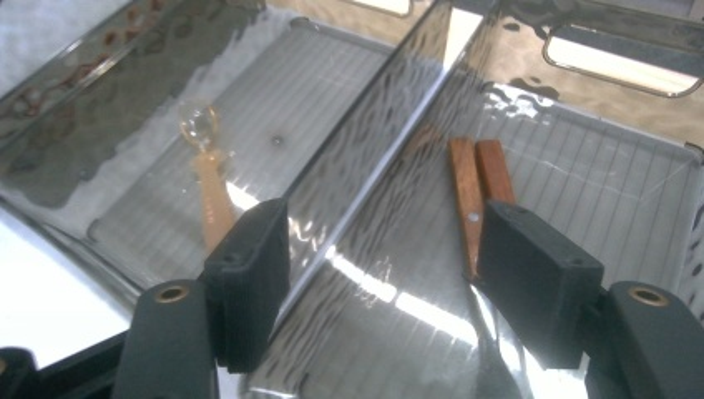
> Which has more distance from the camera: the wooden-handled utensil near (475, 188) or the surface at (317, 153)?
wooden-handled utensil near (475, 188)
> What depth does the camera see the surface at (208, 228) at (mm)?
222
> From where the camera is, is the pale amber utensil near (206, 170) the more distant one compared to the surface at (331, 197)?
Yes
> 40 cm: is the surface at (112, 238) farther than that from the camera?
No
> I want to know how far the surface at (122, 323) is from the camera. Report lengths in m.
0.217
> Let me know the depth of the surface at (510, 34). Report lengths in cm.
24.7
